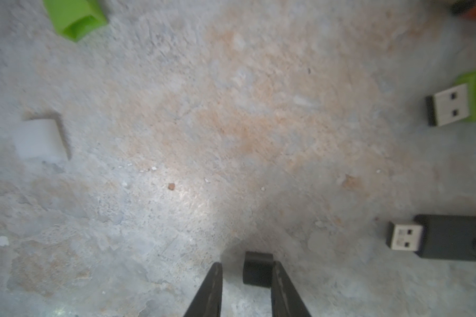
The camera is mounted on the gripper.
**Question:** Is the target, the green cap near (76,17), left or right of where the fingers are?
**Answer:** Left

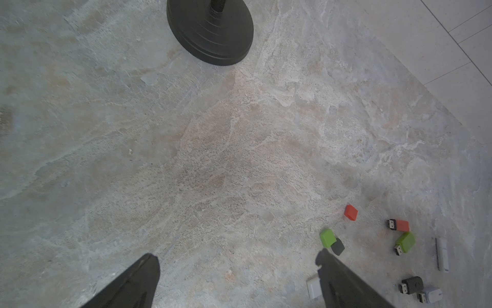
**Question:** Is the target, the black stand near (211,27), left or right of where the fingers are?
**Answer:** Left

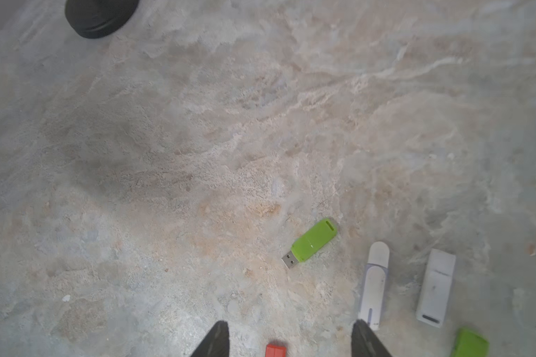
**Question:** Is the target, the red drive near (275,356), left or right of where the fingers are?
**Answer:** Left

